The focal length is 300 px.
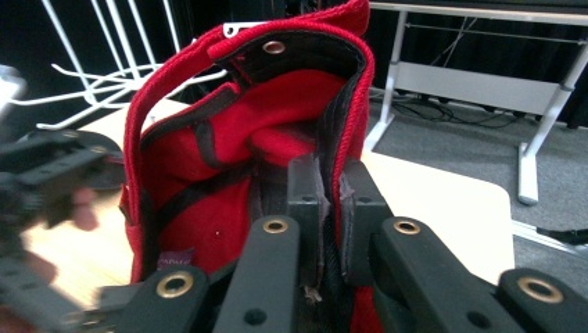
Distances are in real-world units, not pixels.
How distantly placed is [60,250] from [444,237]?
1.631 feet

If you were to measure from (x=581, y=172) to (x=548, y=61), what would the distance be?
608 millimetres

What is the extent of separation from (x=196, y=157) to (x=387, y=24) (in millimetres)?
2078

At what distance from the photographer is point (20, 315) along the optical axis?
0.121 meters

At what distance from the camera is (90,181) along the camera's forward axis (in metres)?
0.189

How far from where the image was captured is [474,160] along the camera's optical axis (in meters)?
1.548

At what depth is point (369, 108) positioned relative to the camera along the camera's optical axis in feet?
6.667

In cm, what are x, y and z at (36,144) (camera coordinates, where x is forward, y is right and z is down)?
(17.7, -15.2, -1.2)

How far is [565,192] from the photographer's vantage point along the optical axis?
1347 mm

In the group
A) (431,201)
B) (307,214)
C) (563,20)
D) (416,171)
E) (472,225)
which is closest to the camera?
(307,214)

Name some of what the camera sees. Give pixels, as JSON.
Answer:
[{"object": "red cap", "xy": [229, 167]}]

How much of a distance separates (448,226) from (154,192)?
1.269 ft

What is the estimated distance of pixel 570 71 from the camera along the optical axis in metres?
1.257

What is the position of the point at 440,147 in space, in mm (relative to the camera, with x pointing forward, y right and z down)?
(1646, 804, -100)

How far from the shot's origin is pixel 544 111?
1412 millimetres

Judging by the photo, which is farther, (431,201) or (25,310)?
(431,201)

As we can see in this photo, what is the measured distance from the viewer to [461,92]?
1549 mm

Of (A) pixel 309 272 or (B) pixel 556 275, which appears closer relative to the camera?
(A) pixel 309 272
